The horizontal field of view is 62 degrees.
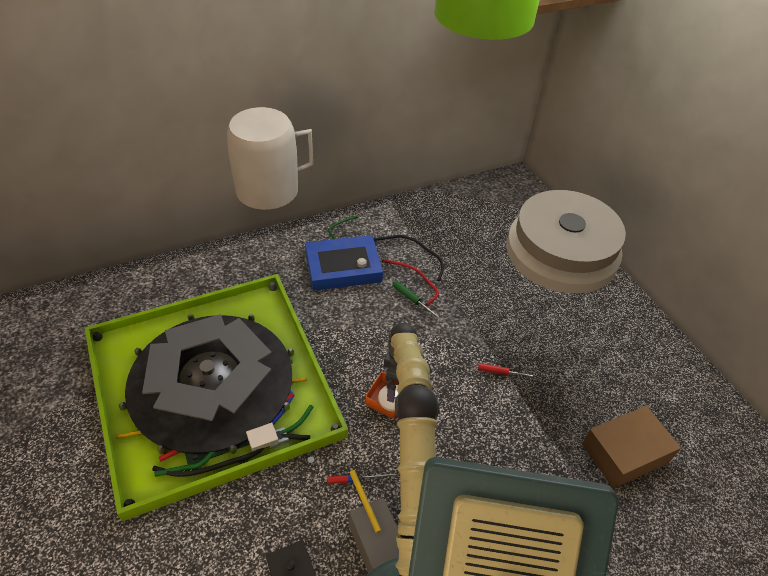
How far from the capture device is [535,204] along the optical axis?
8.173 feet

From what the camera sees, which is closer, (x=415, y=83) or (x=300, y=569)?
(x=300, y=569)

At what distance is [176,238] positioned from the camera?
3380 mm

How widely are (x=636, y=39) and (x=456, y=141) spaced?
1.112 meters

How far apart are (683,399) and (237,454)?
6.909 ft

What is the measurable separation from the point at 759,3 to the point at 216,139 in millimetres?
2327

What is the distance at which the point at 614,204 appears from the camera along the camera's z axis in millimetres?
3416

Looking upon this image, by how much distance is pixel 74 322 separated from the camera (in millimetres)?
2177

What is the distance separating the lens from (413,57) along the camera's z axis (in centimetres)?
319.8

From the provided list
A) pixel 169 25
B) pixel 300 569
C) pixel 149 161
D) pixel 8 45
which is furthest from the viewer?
pixel 149 161

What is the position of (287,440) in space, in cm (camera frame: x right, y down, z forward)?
(-28.5, 45.1, 189.0)

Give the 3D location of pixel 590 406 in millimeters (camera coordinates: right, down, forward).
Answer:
(935, 537, 2896)

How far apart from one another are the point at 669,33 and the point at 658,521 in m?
2.058

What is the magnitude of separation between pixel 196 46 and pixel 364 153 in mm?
1092

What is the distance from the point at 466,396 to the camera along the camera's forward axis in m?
2.053

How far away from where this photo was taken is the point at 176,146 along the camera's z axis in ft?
9.838

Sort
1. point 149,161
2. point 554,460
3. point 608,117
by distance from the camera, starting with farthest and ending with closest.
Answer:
point 608,117 > point 149,161 > point 554,460

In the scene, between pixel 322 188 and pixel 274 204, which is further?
pixel 322 188

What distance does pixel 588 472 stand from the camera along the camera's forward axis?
2.678 m

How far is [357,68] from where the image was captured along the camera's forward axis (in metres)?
3.109

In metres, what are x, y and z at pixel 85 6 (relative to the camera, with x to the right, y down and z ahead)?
(-1.131, -1.067, 2.423)

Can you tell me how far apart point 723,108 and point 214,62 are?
85.02 inches

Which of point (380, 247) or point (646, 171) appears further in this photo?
point (646, 171)
